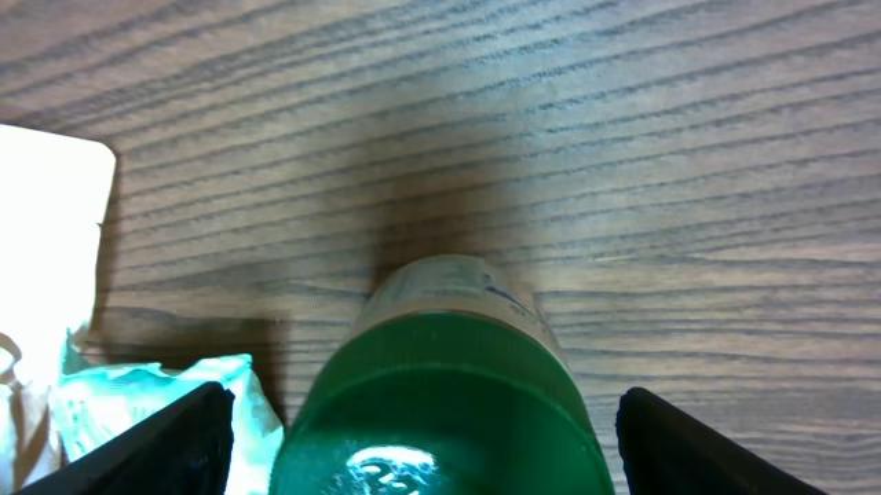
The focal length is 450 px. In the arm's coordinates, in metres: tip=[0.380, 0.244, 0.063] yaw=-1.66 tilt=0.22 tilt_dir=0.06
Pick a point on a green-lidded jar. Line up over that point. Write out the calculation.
Green-lidded jar: at (445, 413)
Going straight down, the gripper lands at: (443, 302)
Gap right in the picture ≈ 0.003 m
Gap up in the picture ≈ 0.014 m (as if seen from straight overhead; perspective puts the point's pixel below the landing spot)
Picture right, in the arm's axes = (cos(yaw), sin(yaw)) = (cos(-1.66), sin(-1.66)) = (-0.089, -0.996)
Picture up, in the arm's axes = (-sin(yaw), cos(yaw)) = (0.996, -0.089)
Move = gap right × picture right + gap up × picture up = 0.003 × (-0.089, -0.996) + 0.014 × (0.996, -0.089) = (0.014, -0.004) m
Target = tip + move = (0.380, 0.244) + (0.014, -0.004) = (0.394, 0.240) m
Distance to move = √(0.014² + (-0.004)²) = 0.015 m
Lined up to begin with (within 0.02 m)? 0.015 < 0.02, so yes
